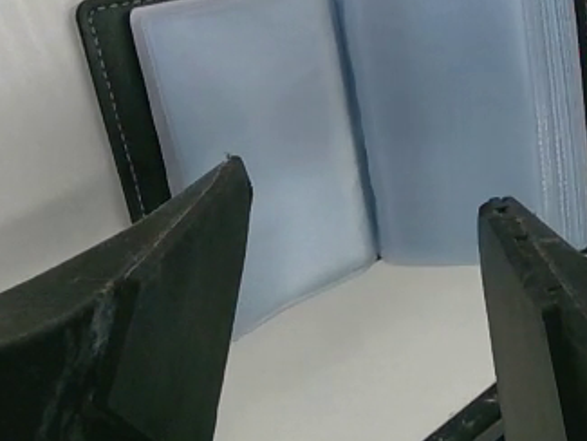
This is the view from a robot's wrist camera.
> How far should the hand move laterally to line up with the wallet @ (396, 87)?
Right 0.3 inches
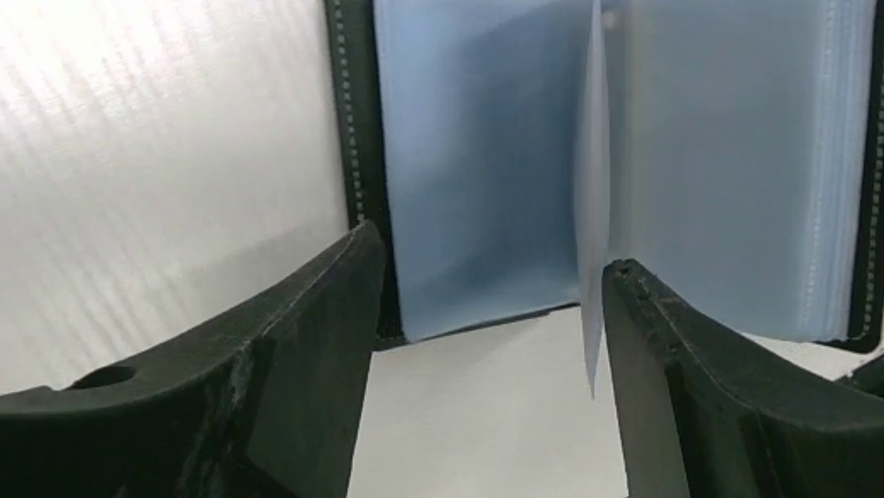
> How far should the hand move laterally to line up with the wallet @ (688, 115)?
Right 2.0 inches
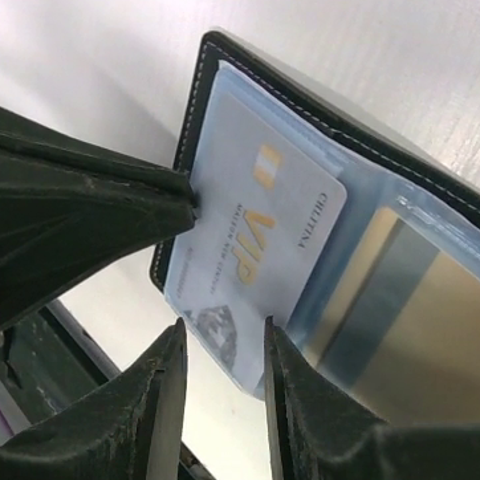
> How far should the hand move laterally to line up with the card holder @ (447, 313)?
Right 2.1 inches
